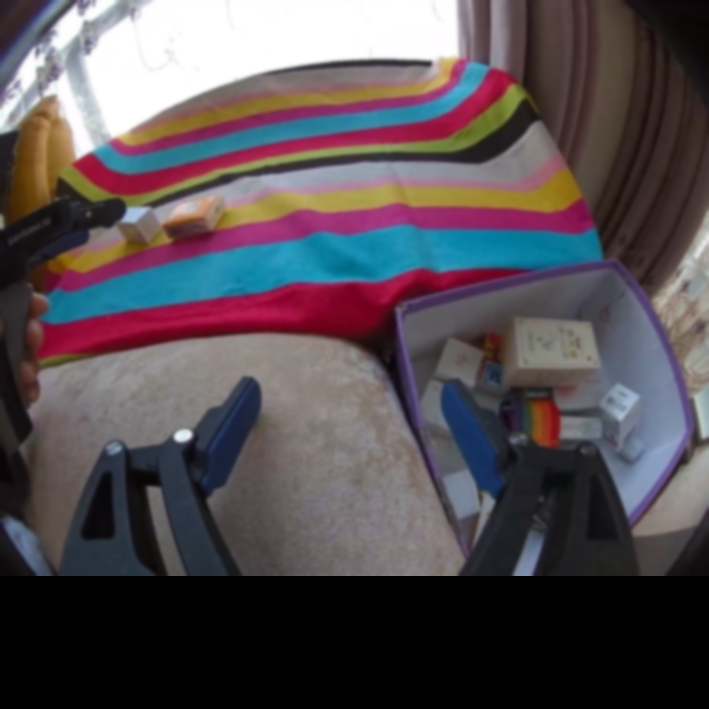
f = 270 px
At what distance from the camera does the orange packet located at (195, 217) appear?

Roughly 0.268 m from the viewpoint.

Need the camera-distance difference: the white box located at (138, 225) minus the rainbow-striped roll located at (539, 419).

It's 0.086 m farther away.

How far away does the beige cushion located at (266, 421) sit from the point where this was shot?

Roughly 0.116 m.

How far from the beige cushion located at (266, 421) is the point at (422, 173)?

My estimate is 0.344 m.

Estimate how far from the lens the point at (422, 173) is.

It's roughly 0.329 m from the lens.

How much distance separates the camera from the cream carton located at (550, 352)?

0.191 m or so.

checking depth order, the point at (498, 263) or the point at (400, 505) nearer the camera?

That would be the point at (400, 505).

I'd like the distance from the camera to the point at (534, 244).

It's 0.233 m away.

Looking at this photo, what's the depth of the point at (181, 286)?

I'd estimate 0.240 m.

